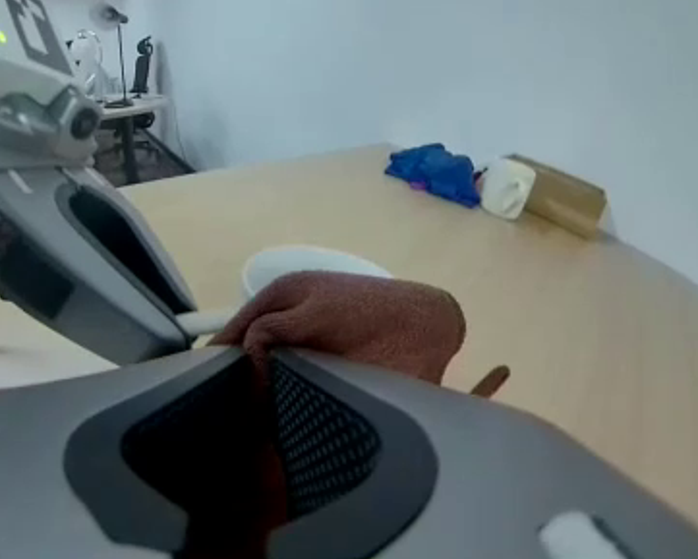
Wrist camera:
Question: Tell me the distance from the viewpoint to the point at column 194, row 2. Use a full sentence.
Answer: The distance from the camera to the point at column 194, row 2 is 45 inches.

Question: Which is at less depth: the point at column 68, row 28 or the point at column 263, row 331? Use a full sentence.
Answer: Comparing how far the point at column 68, row 28 and the point at column 263, row 331 are from the camera, the nearer is the point at column 263, row 331.

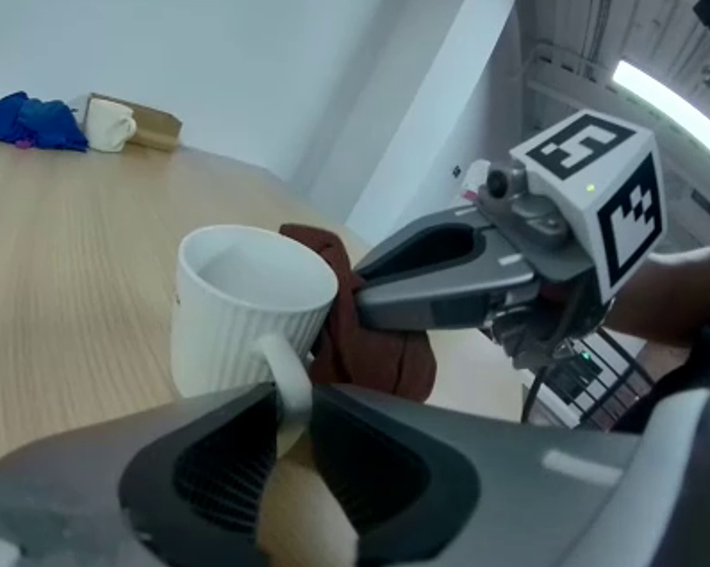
Question: Tell me the distance from the viewpoint to the point at column 163, row 72. Use a full sentence.
Answer: The distance from the camera to the point at column 163, row 72 is 17 inches.

Question: Which is at less depth: the point at column 320, row 104 or the point at column 209, row 152? Use a full sentence.
Answer: Comparing how far the point at column 320, row 104 and the point at column 209, row 152 are from the camera, the nearer is the point at column 209, row 152.

